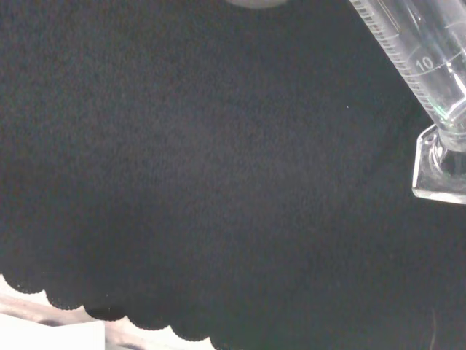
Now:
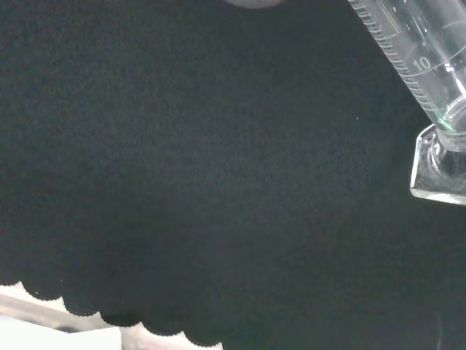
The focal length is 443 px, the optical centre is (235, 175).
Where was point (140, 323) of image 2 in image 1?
[126, 317]
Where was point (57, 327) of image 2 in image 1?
[40, 321]
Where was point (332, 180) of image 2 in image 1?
[321, 171]
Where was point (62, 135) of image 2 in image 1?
[40, 124]
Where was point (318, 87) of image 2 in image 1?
[306, 74]
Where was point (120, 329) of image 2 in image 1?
[104, 322]
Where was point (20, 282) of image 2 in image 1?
[1, 275]
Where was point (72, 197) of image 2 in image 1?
[52, 189]
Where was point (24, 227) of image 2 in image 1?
[4, 219]
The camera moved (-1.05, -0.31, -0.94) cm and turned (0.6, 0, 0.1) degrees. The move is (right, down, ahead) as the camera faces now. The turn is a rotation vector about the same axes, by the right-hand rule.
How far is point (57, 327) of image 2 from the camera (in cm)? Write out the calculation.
Same point in image 1: (40, 321)
Lens distortion: small
With the camera's turn undone = (40, 321) rotated by (-0.6, 0, -0.1) degrees = (40, 327)
Shift in x = 40 − 57 = -17 px
Pixels from centre = 40 − 235 = -195 px
Depth = (focal length × move right − pixels from centre × move ahead) / shift = (443 × (-1.05) − (-195) × (-0.94)) / (-17) = (-465.15 − 183.3) / (-17) = -648.45 / (-17) = 38.1 cm
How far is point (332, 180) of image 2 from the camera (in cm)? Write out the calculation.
Same point in image 1: (321, 171)
Lens distortion: small
With the camera's turn undone = (321, 171) rotated by (-0.6, 0, -0.1) degrees = (321, 175)
Shift in x = 321 − 332 = -11 px
Pixels from centre = 321 − 235 = 86 px
Depth = (focal length × move right − pixels from centre × move ahead) / shift = (443 × (-1.05) − 86 × (-0.94)) / (-11) = (-465.15 − (-80.84)) / (-11) = -384.31 / (-11) = 34.9 cm
